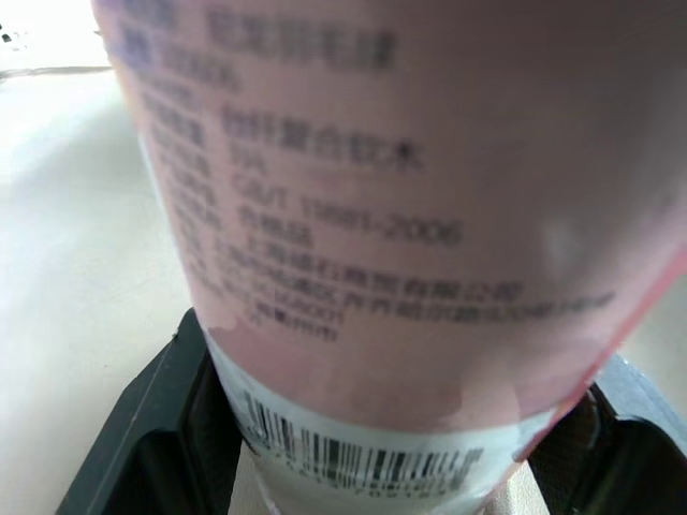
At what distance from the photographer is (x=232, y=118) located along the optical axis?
0.133 feet

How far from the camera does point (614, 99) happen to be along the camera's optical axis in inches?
1.41

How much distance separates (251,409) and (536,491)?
2.66 inches

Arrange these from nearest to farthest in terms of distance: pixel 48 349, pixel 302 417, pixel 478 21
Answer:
pixel 478 21 < pixel 302 417 < pixel 48 349

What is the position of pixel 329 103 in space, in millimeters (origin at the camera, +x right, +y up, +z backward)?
(-1, 14, -37)

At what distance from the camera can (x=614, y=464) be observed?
0.060m

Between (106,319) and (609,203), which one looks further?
(106,319)

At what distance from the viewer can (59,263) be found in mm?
128

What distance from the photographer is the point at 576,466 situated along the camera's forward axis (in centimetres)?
6.3

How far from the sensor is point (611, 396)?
5.9cm

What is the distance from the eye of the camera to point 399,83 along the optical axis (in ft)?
0.116

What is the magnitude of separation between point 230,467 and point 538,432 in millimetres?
50

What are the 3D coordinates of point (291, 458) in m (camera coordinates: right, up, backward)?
(-0.008, -0.029, -0.060)

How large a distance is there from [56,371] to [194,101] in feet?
0.310

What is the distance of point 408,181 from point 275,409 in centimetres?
3.5

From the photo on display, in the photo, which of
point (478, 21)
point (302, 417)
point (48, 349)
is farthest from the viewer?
point (48, 349)

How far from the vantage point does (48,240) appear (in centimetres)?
13.5

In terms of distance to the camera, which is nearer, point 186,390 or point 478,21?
point 478,21

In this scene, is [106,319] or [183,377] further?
[106,319]

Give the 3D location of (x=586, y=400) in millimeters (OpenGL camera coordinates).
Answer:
(35, -21, -61)

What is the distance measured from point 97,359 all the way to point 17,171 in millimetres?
103

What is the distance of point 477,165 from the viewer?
0.038 m
